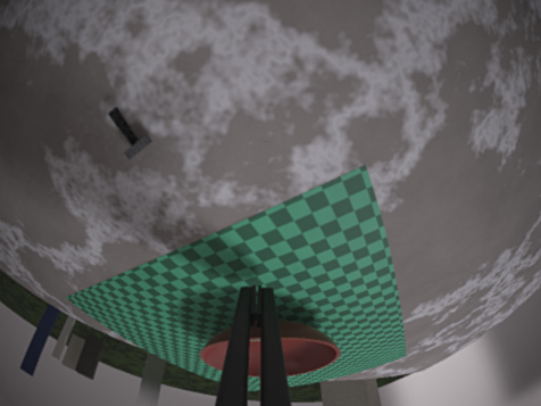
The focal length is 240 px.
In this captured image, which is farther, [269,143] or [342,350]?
[342,350]

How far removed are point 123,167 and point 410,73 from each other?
127mm

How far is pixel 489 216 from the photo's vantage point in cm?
11.6

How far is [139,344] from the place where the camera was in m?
0.220

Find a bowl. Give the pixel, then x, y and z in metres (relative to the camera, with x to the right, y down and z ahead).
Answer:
(293, 350), at (0.022, 0.138, 0.194)

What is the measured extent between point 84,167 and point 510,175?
0.803ft

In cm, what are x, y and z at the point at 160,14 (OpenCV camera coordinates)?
(-3.8, -6.5, 5.9)

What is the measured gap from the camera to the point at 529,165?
0.303 feet

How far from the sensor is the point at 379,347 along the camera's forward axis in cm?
22.8

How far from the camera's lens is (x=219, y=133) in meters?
0.087

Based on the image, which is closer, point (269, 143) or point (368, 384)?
point (269, 143)

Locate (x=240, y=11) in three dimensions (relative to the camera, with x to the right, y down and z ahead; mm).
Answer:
(-10, -63, 61)

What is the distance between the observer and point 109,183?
0.098 meters

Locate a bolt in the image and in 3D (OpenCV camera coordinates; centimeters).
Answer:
(128,133), at (-5.4, -2.6, 7.8)

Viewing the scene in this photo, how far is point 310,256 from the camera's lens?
0.413 ft

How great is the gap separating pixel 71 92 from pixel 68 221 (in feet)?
0.268

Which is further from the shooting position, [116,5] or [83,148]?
[83,148]

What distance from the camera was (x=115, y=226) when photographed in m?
0.114

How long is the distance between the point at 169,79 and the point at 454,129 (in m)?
0.122
